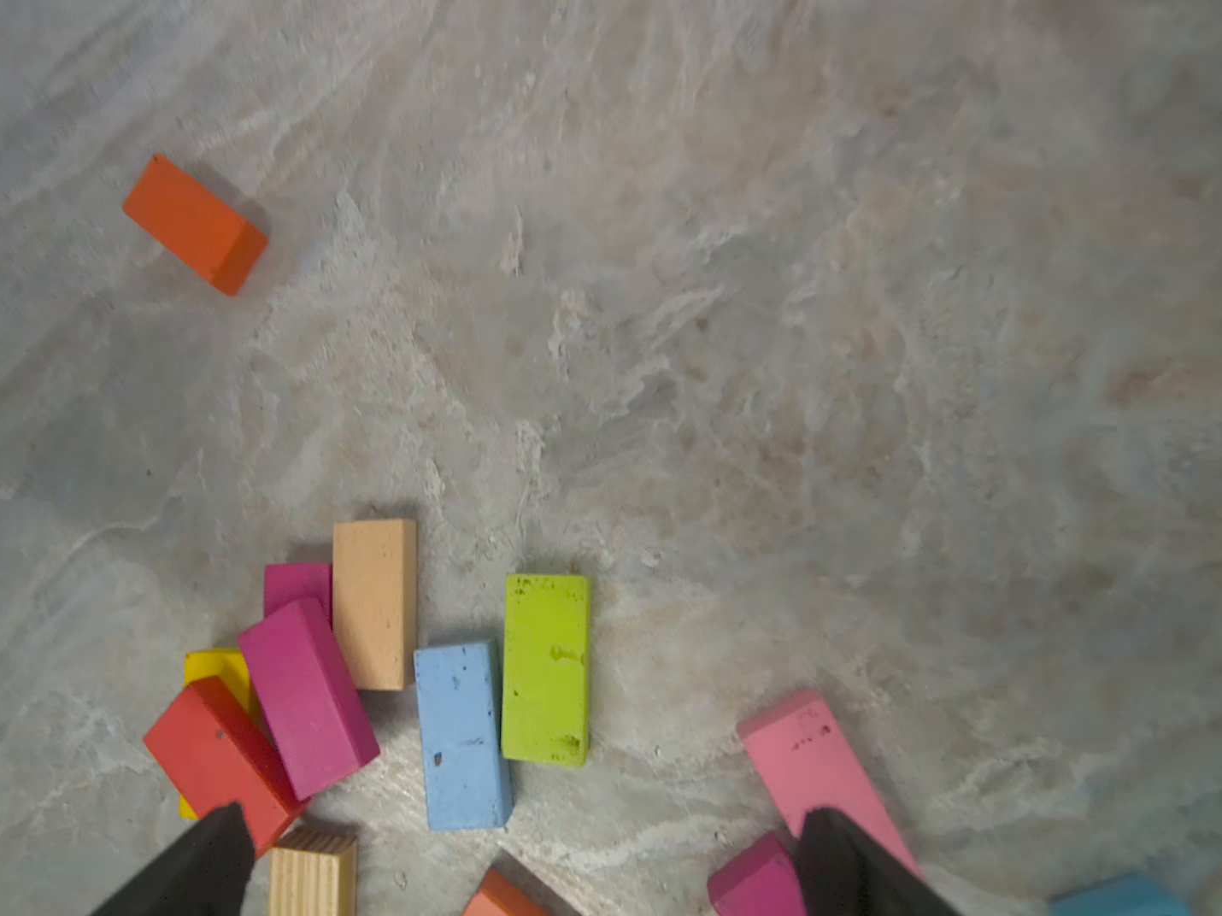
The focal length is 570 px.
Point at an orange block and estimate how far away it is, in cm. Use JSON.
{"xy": [196, 226], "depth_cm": 24.8}
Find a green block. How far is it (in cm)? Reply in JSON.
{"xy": [544, 653], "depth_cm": 20.6}
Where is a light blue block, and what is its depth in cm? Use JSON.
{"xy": [464, 774], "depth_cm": 20.9}
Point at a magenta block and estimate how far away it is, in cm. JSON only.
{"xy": [316, 720], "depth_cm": 20.7}
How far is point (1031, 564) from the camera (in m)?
0.191
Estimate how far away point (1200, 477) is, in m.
0.184
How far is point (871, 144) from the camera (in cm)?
21.1
